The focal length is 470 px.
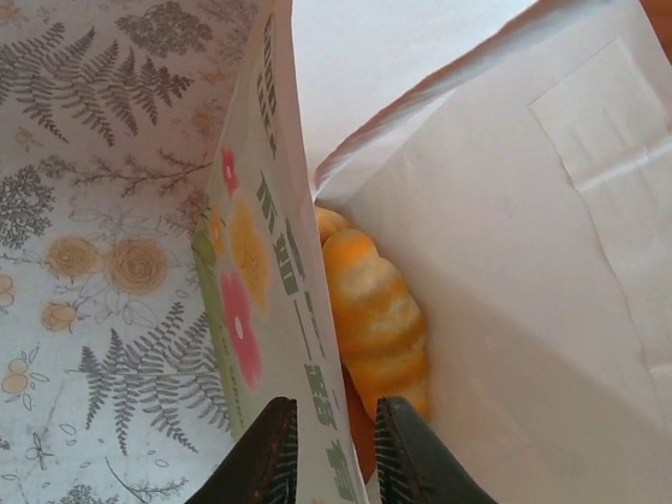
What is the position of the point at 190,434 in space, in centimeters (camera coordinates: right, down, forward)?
(-9.5, 12.0, 30.3)

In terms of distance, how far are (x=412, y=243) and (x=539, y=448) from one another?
12.7cm

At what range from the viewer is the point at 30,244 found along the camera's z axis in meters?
0.297

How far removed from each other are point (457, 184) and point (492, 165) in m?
0.025

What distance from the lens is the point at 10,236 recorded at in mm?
294

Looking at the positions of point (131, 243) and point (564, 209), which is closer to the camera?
point (564, 209)

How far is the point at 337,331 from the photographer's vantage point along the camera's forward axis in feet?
0.879

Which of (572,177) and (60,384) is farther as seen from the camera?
(60,384)

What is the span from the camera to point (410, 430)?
0.242 feet

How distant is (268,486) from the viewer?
0.202ft

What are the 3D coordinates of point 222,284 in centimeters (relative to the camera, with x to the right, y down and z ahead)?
(-6.2, 1.8, 25.6)

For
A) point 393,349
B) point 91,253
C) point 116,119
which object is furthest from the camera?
point 116,119

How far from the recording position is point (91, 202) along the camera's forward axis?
1.052 feet

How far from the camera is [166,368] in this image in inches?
12.18

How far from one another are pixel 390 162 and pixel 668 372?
0.172 meters

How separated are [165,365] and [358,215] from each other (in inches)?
6.46

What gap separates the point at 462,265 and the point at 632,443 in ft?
0.360

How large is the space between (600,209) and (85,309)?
29.5cm

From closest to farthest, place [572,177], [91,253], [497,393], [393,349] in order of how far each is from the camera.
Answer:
[572,177] < [497,393] < [393,349] < [91,253]

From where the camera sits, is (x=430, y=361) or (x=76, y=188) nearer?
(x=430, y=361)

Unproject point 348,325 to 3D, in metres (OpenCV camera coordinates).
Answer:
(0.007, 0.041, 0.265)

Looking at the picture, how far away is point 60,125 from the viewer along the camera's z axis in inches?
12.88

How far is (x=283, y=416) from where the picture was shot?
0.080 meters
